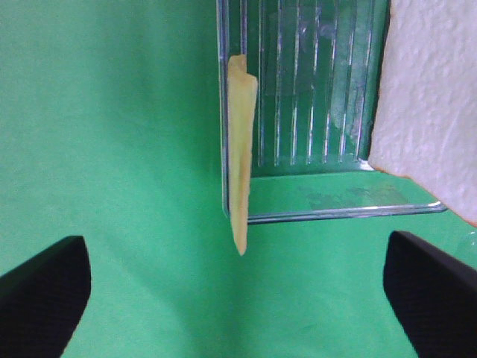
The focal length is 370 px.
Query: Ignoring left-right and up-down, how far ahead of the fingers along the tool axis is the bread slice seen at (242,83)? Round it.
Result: 5 centimeters
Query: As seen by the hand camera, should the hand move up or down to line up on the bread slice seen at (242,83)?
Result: up
